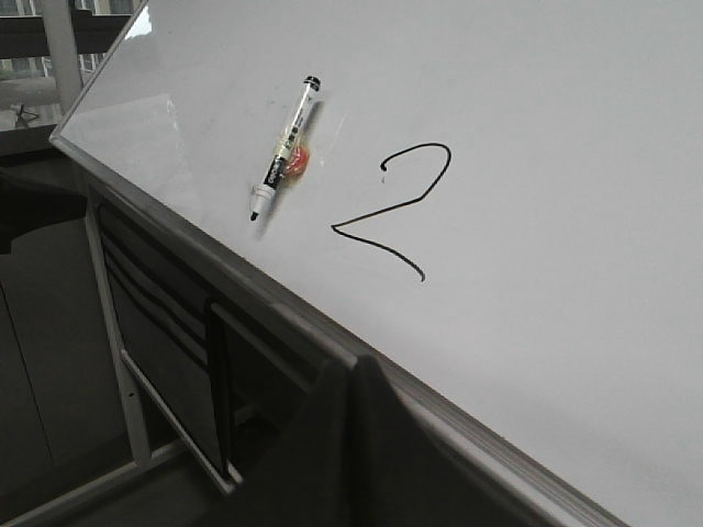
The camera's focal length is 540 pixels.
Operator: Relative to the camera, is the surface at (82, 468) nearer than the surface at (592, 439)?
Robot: no
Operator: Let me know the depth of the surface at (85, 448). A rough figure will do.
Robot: 123 centimeters
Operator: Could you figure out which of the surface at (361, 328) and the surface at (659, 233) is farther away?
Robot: the surface at (361, 328)
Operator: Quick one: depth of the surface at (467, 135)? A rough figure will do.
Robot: 37 centimeters
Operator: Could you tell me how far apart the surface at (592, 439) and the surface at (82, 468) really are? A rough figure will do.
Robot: 130 centimeters
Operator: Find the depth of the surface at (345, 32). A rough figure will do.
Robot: 51 centimeters
